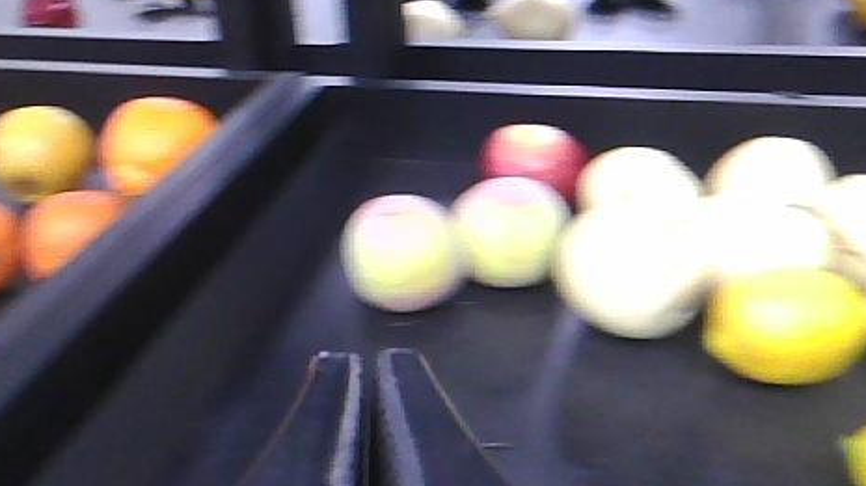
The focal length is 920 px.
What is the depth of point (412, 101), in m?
0.82
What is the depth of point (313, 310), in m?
0.63
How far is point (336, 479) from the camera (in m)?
0.09
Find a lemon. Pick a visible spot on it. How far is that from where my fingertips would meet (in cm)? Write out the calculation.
Where the fingertips would meet: at (359, 423), depth: about 12.0 cm
Lemon: at (784, 326), depth: about 50.4 cm
Forward = object depth - fingertip depth = 50.4 - 12.0 = 38.4 cm
Right of the fingertips: about 23.2 cm
Down from the fingertips: about 4.3 cm
Distance = sqrt(forward^2 + right^2 + down^2) = sqrt(38.4^2 + 23.2^2 + 4.3^2) = 45.1 cm
